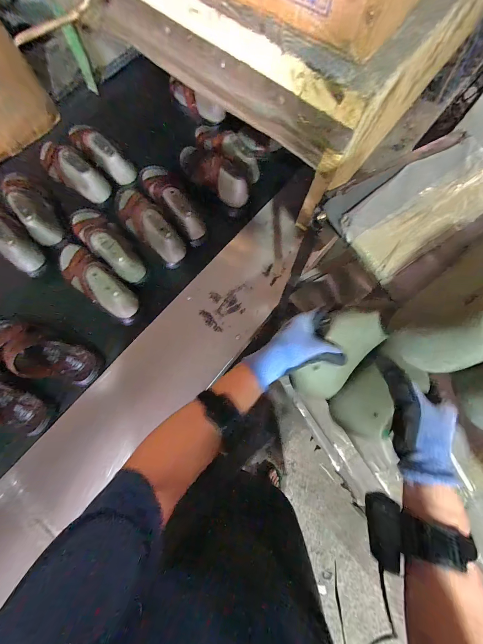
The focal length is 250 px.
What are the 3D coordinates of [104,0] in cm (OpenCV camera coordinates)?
(-30.2, -70.8, 54.5)

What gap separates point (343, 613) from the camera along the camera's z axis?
987 mm

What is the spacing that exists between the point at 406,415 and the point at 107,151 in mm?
893

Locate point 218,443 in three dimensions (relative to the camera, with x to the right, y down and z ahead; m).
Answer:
(-0.028, 0.148, 0.301)

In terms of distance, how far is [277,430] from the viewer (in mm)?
1234

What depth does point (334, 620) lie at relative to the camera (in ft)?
3.346

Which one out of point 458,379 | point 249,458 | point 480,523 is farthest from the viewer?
point 249,458

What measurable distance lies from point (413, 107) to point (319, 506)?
1.670 m

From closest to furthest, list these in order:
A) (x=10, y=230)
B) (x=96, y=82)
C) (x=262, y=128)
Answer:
1. (x=262, y=128)
2. (x=10, y=230)
3. (x=96, y=82)

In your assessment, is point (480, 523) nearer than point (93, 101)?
Yes

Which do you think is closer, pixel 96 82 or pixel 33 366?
pixel 33 366

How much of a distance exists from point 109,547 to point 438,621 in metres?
0.327

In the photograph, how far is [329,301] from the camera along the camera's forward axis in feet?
1.671

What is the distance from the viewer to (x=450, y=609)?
23.8cm

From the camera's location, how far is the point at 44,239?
66.2cm

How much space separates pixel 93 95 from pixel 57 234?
0.561 metres

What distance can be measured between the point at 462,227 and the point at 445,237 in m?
0.027

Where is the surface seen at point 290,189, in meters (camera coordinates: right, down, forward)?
(0.151, -0.405, 0.758)

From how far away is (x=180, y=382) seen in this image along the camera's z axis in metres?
0.627

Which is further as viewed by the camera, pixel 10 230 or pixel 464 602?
pixel 10 230

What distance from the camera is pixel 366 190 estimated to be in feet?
0.967

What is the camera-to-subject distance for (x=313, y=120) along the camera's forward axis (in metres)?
0.470

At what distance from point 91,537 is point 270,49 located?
2.357 feet
